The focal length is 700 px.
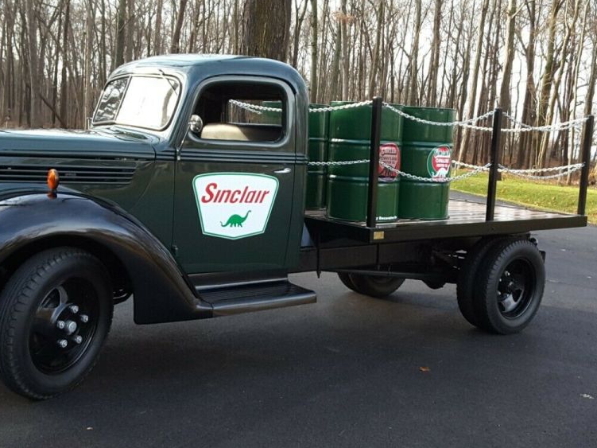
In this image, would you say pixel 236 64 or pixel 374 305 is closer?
pixel 236 64

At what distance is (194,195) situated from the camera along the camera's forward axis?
15.4ft

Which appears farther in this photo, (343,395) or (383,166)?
(383,166)

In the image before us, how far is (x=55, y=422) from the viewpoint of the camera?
3.84m

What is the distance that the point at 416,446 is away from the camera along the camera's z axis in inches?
148

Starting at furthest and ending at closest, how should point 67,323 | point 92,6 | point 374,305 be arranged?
point 92,6
point 374,305
point 67,323

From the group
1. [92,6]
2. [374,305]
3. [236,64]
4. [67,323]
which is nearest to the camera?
[67,323]

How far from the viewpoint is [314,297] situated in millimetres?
4955

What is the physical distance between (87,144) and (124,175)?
29cm

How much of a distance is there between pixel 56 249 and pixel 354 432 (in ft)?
6.50

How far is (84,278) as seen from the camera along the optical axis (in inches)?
165

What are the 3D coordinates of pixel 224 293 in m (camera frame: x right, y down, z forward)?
(-0.51, 0.48, 4.84)

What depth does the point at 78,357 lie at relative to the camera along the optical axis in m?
4.23

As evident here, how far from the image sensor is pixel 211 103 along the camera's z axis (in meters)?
5.10

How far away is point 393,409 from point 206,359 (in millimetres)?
1487

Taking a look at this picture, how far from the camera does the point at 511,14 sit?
24.9 m

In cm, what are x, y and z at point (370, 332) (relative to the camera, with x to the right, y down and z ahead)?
(62, 94, 603)

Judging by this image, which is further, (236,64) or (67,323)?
(236,64)

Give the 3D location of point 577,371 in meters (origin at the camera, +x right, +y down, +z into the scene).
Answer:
(2.12, 1.12, 5.21)

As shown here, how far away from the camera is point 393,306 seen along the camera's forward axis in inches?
277

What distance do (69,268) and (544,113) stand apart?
33.8m

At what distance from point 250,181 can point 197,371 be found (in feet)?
4.42

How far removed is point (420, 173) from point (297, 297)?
1.47 meters
